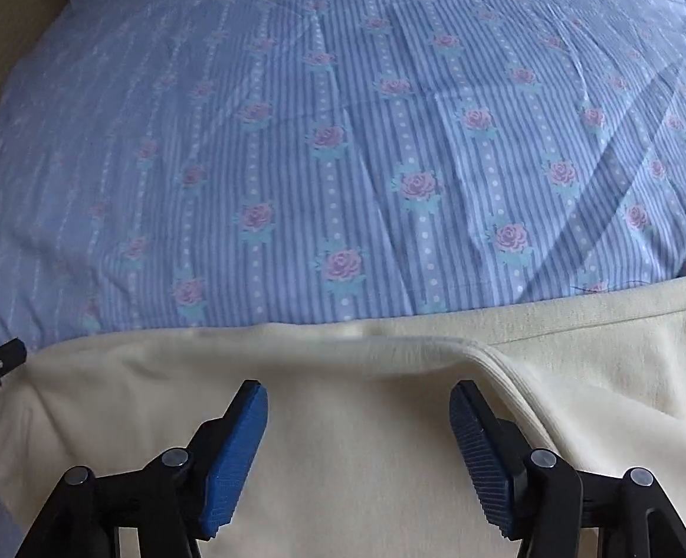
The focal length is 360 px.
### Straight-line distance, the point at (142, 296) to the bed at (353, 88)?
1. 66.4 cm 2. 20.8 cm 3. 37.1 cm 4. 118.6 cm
2

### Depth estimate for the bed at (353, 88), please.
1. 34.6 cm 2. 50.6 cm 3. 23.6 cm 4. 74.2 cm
3

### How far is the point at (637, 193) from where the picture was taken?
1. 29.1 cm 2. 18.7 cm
2

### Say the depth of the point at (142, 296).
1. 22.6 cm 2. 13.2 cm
1

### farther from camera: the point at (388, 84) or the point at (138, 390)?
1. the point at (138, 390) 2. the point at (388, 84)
2

